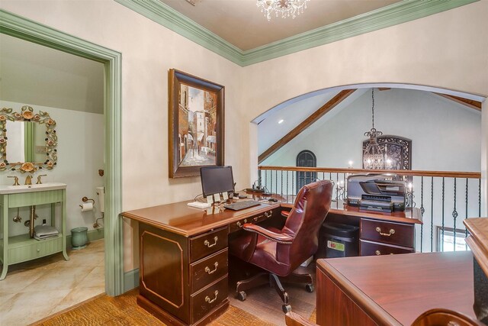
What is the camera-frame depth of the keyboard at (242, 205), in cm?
241.7
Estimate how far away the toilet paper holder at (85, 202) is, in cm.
351.0
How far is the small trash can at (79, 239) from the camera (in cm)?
328.7
